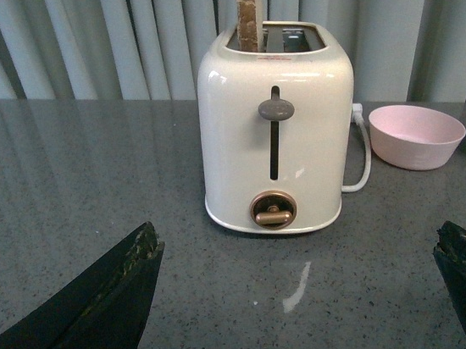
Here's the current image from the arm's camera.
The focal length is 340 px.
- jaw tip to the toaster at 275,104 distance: 132mm
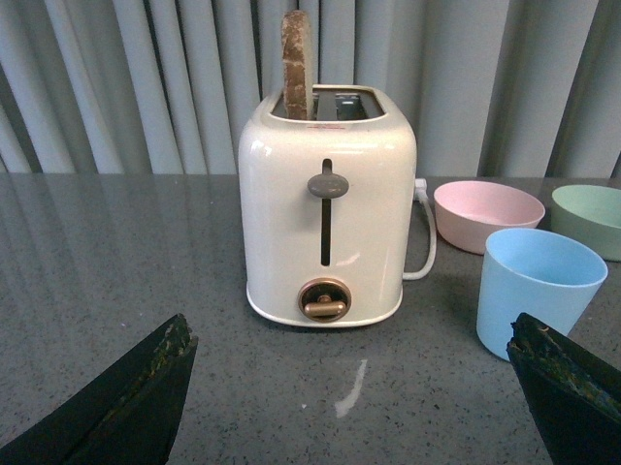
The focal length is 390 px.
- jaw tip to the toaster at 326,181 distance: 134mm
